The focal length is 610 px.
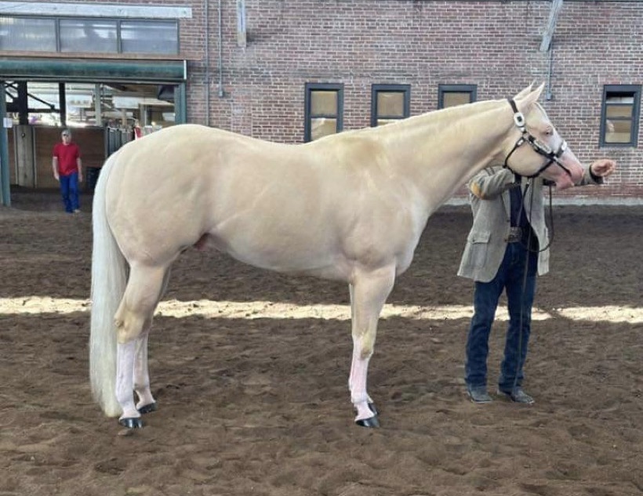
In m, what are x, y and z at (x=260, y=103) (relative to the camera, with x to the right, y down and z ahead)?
(-1.58, -3.78, 15.97)

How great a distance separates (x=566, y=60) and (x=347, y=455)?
15.5 m

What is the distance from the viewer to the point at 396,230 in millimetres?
3643

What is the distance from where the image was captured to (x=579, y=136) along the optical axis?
16.5m

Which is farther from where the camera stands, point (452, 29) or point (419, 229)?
point (452, 29)

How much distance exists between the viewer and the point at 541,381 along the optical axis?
460cm

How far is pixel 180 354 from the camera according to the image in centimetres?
514

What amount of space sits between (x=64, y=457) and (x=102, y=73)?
45.1 feet

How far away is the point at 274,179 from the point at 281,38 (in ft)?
43.1

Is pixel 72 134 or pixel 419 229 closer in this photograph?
pixel 419 229

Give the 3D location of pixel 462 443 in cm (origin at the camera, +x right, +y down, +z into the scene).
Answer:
(80, 111, 348)

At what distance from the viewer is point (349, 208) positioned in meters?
3.60

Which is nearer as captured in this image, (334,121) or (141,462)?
(141,462)

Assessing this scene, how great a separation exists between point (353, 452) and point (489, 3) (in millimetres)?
15152

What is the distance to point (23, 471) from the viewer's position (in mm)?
3059

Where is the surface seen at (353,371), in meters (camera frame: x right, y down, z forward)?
(0.20, 0.77, 3.84)

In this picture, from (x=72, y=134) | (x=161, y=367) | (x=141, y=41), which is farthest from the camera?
(x=72, y=134)

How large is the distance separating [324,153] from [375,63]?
13.1 metres

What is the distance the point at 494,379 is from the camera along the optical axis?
184 inches

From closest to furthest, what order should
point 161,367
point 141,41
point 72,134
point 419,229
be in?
1. point 419,229
2. point 161,367
3. point 141,41
4. point 72,134

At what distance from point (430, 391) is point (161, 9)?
553 inches

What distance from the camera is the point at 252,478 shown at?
305 centimetres

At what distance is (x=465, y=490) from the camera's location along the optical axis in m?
2.95
